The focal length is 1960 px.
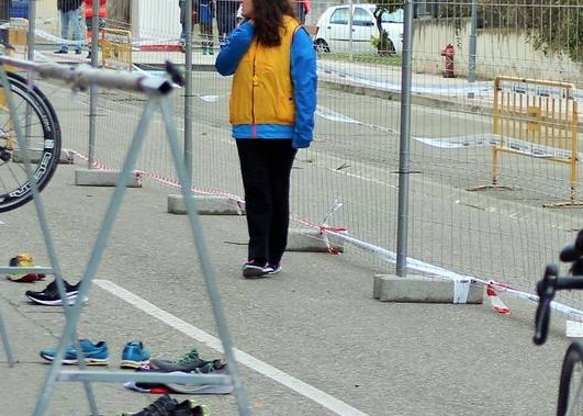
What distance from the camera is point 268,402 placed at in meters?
9.36

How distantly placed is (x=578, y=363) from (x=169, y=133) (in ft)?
4.62

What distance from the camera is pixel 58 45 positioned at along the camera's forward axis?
25291 millimetres

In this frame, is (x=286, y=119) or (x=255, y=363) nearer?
(x=255, y=363)

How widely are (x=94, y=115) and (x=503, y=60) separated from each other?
970cm

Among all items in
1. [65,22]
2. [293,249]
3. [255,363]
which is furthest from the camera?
[65,22]

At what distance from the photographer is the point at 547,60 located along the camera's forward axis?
42.7 feet

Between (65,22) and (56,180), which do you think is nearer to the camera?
(56,180)

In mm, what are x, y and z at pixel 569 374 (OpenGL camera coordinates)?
(840, -504, -5871)

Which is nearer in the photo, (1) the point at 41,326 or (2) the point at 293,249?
(1) the point at 41,326

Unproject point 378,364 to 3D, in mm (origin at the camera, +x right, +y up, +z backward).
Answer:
(467, -846, -10518)

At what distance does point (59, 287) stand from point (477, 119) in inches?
279

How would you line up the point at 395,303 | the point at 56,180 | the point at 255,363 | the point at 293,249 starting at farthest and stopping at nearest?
1. the point at 56,180
2. the point at 293,249
3. the point at 395,303
4. the point at 255,363

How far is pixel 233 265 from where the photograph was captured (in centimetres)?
1433

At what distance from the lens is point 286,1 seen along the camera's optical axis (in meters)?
13.6

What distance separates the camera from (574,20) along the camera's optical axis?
477 inches

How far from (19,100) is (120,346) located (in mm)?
5232

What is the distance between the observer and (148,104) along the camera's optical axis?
223 inches

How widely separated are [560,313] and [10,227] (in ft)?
19.1

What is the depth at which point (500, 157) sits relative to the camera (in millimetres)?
15713

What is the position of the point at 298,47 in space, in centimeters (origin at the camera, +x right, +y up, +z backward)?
(5, 110, -1354)

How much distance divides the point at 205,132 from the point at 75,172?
1429 millimetres

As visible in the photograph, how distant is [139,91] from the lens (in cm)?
542
